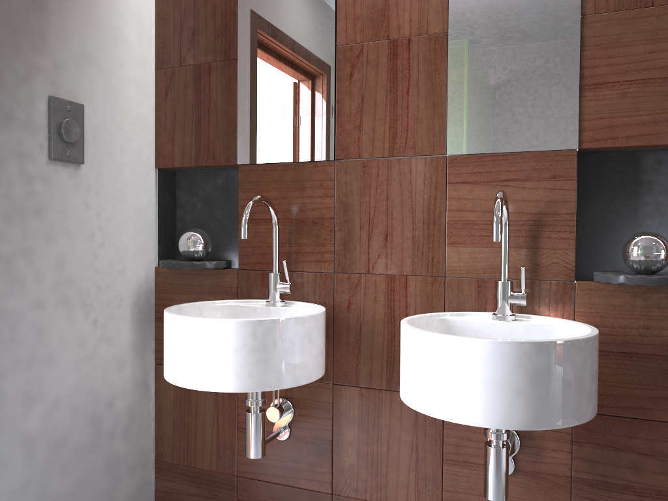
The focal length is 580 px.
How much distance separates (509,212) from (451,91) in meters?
0.35

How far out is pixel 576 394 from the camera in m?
1.10

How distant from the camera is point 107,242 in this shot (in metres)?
1.69

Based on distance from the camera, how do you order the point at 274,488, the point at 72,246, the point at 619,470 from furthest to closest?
the point at 274,488 → the point at 72,246 → the point at 619,470

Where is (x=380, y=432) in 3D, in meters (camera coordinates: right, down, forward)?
(0.13, 0.50, 1.60)

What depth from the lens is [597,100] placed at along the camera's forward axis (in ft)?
4.52

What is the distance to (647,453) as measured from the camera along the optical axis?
1.35 m

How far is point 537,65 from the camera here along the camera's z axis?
55.9 inches

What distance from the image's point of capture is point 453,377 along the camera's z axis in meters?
1.11

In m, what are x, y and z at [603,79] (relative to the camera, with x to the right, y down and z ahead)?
(0.64, -0.40, 1.37)

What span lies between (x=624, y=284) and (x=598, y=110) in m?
0.42

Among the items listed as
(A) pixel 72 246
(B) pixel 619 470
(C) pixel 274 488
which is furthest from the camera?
(C) pixel 274 488

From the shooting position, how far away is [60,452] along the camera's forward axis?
1542 mm

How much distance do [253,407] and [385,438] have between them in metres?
0.37

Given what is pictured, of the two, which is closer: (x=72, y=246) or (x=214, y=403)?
(x=72, y=246)

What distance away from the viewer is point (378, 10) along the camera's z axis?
5.17 ft

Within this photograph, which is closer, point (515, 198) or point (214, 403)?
point (515, 198)

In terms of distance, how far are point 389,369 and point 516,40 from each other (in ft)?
2.99

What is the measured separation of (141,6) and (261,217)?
768 mm

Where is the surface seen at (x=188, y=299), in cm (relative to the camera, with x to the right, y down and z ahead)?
(-46, 15, 183)

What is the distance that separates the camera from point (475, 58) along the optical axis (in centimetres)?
148

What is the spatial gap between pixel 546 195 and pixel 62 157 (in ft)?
4.08

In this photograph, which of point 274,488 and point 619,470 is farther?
point 274,488
